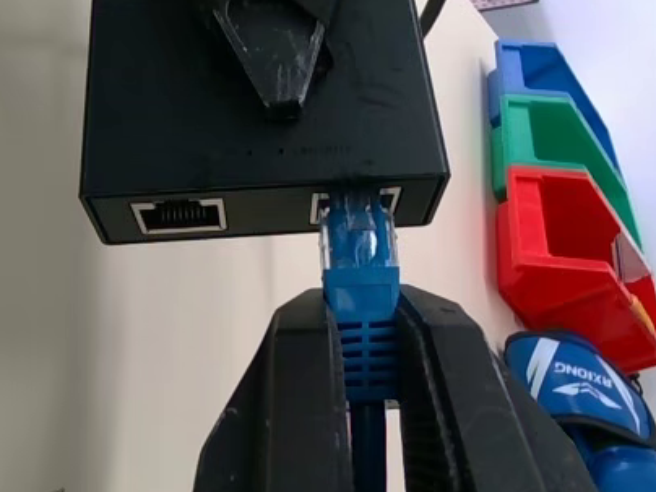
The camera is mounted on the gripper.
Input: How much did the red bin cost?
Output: I can't tell what the red bin cost from the photo.
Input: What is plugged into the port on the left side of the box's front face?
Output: Nothing is plugged into the left port; it's empty.
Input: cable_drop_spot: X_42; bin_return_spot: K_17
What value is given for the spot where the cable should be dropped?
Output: The cable drop spot is given as X_42.
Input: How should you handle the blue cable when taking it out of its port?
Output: Grip it by the connector rather than the cord, and pull it straight out gently without twisting.
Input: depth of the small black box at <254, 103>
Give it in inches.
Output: It's roughly 4.2 inches from the lens.
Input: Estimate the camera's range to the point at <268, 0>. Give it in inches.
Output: The depth is 4.4 inches.
